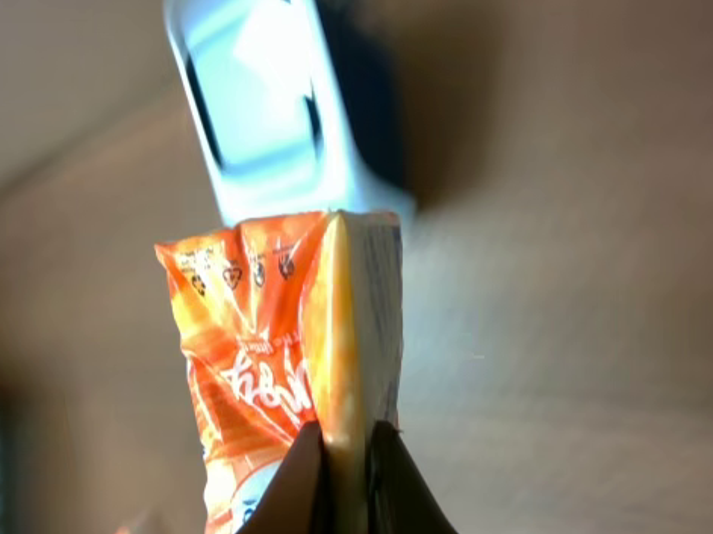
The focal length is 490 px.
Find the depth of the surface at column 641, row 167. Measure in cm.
About 19.6 cm.
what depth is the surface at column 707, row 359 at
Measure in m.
About 0.181 m from the camera.
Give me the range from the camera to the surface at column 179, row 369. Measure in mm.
Roughly 359 mm.
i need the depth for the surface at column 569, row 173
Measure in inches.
Approximately 8.3 in.
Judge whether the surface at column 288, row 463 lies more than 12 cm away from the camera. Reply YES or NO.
NO
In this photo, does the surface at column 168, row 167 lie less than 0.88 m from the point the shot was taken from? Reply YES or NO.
YES
